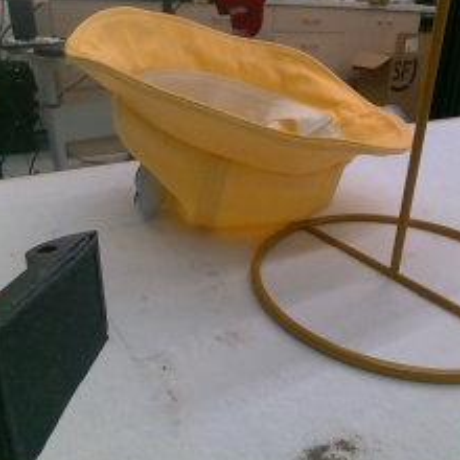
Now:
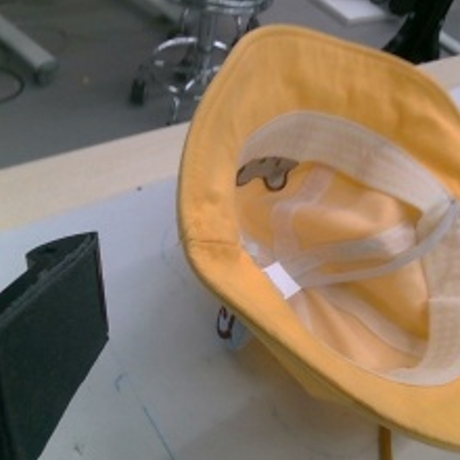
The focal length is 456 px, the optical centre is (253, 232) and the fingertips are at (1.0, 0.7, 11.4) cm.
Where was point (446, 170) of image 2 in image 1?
[321, 104]
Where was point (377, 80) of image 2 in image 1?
[260, 56]
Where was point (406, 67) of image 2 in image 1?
[283, 48]
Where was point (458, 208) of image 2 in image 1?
[328, 119]
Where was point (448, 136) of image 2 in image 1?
[319, 84]
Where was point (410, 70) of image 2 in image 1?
[285, 49]
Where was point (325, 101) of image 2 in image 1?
[221, 68]
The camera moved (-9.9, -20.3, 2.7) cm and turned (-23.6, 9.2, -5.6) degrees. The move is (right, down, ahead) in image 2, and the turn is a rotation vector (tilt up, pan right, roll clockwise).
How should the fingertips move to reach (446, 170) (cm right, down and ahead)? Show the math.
Same point in image 1: (321, 104)
Lens distortion: small
Without the rotation = (321, 104) rotated by (23.6, -9.2, 5.6) degrees = (279, -131)
Shift in y = -131 - 170 = -301 px
Pixels from centre = -131 - 232 = -363 px
Depth = (focal length · move down - pixels from centre · move ahead) / shift = (456 · (-20.3) - (-363) · 2.7) / (-301) = (-9256.8 - (-980.1)) / (-301) = -8276.7 / (-301) = 27.5 cm
Right of the camera = (x - centre x) · depth / focal length = (446 - 253) · 27.5 / 456 = 11.6 cm
Down from the camera = (y - centre y) · depth / focal length = (170 - 232) · 27.5 / 456 = -3.7 cm
From the fingertips = (right, down, depth) - fingertips = (11.6, -3.7, 27.5) - (1.0, 0.7, 11.4) = (10.6, -4.4, 16.1) cm
Between the fingers? no
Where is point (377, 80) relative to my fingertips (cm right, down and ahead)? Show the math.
Same point in image 1: (260, 56)
Lens distortion: small
Without the rotation = (260, 56) rotated by (23.6, -9.2, 5.6) degrees = (210, -224)
Shift in y = -224 - 80 = -304 px
Pixels from centre = -224 - 232 = -456 px
Depth = (focal length · move down - pixels from centre · move ahead) / shift = (456 · (-20.3) - (-456) · 2.7) / (-304) = (-9256.8 - (-1231.2)) / (-304) = -8025.6 / (-304) = 26.4 cm
Right of the camera = (x - centre x) · depth / focal length = (377 - 253) · 26.4 / 456 = 7.2 cm
Down from the camera = (y - centre y) · depth / focal length = (80 - 232) · 26.4 / 456 = -8.8 cm
From the fingertips = (right, down, depth) - fingertips = (7.2, -8.8, 26.4) - (1.0, 0.7, 11.4) = (6.2, -9.5, 15.0) cm
Between the fingers? no
